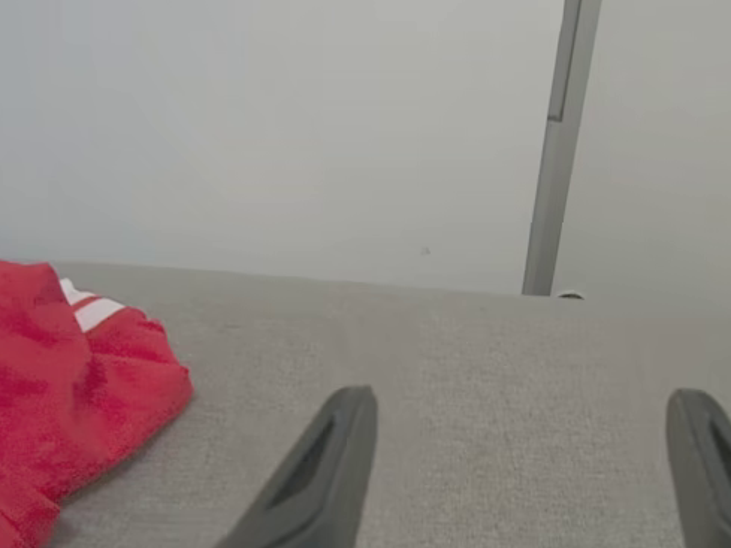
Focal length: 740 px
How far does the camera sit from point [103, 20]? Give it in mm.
658 millimeters
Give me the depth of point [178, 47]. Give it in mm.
660 millimeters
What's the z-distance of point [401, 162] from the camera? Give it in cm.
68 centimeters
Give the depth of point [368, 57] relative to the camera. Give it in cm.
65 centimeters
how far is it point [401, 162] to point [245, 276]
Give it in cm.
23 centimeters
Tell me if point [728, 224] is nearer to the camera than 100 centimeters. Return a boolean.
True
